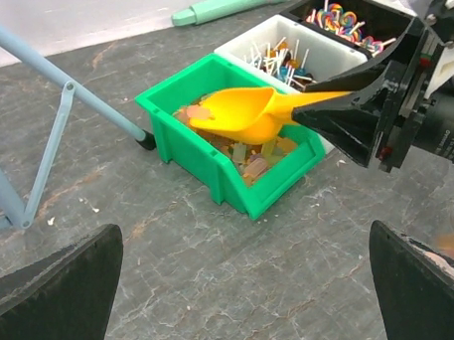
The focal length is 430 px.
the yellow scoop at pixel (249, 109) sideways correction: 0.4 cm to the right
the yellow scoop at pixel (249, 109) along-axis distance ahead of gripper: 25.4 cm
